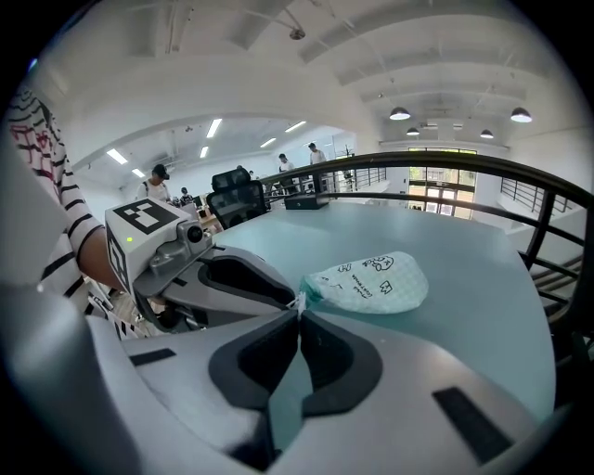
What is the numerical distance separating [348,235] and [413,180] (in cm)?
738.4

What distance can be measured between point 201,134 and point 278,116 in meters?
3.218

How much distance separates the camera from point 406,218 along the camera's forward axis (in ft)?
1.614

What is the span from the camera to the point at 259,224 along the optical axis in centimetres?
73.6

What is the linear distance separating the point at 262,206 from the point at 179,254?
4.294ft

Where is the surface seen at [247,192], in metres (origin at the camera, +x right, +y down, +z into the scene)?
(-0.490, -0.464, 1.259)

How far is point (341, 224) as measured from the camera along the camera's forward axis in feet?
1.782

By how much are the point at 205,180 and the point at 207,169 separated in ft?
1.567

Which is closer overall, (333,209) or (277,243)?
(277,243)

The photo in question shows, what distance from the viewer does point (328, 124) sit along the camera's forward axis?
3.248 metres

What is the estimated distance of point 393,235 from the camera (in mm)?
399

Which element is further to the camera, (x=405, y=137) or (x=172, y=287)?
(x=405, y=137)

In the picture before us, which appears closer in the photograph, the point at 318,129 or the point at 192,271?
the point at 192,271

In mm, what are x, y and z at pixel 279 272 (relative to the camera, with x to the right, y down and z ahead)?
(-47, 79, 345)

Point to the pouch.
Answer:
(371,284)

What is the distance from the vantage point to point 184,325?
0.119 meters

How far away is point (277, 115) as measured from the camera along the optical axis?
2346mm

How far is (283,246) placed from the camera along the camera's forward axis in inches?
18.35
